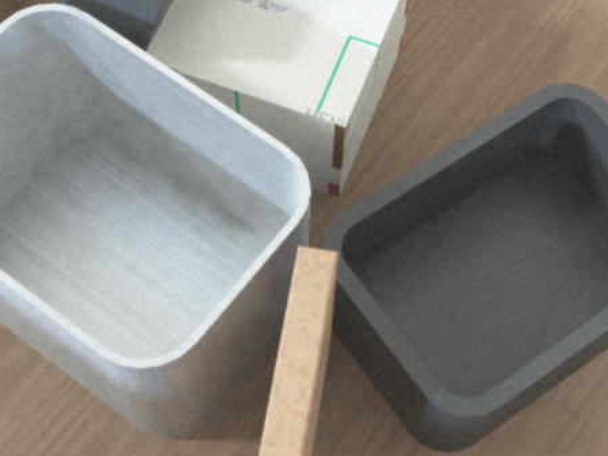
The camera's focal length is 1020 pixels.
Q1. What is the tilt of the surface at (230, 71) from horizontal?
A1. roughly 0 degrees

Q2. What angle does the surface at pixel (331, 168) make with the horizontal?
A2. roughly 90 degrees

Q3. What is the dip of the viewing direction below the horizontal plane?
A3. roughly 64 degrees

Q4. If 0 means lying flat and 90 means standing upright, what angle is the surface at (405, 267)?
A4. roughly 0 degrees

